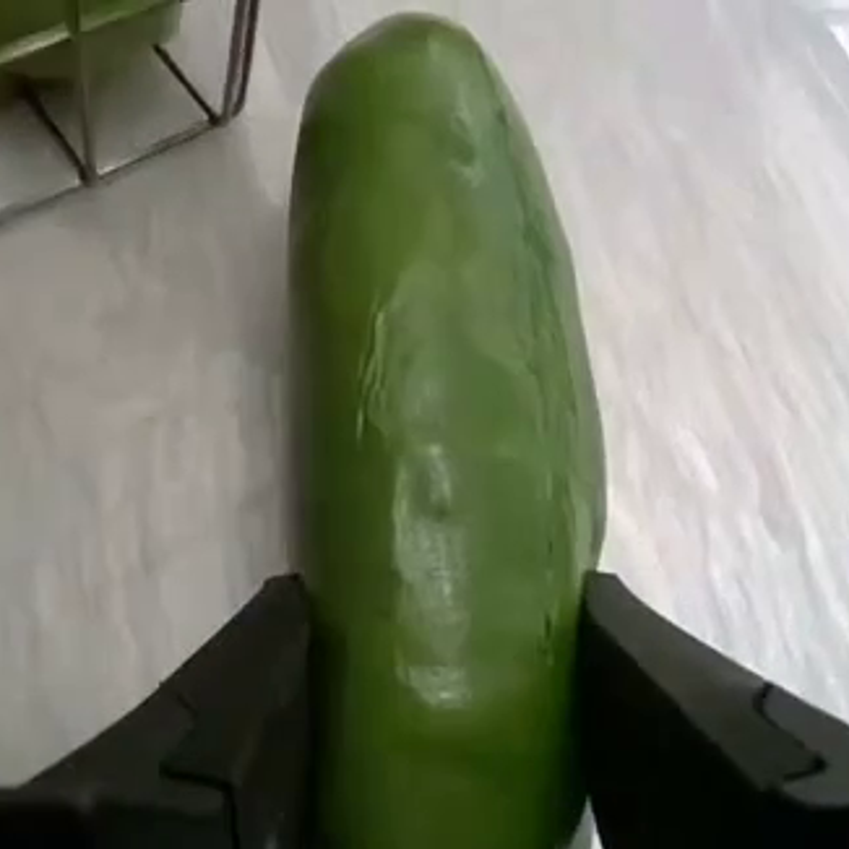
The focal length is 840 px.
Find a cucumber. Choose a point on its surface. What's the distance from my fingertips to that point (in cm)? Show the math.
Where the fingertips would meet: at (430, 616), depth: about 10.9 cm
Cucumber: at (449, 444), depth: about 9.6 cm
Forward = object depth - fingertip depth = 9.6 - 10.9 = -1.3 cm
Right of the fingertips: about 0.1 cm
Down from the fingertips: about -2.2 cm
Total distance = sqrt(forward^2 + right^2 + down^2) = sqrt((-1.3)^2 + 0.1^2 + (-2.2)^2) = 2.6 cm
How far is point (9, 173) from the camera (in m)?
0.164
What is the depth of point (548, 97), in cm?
18.8
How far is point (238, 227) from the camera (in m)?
0.164
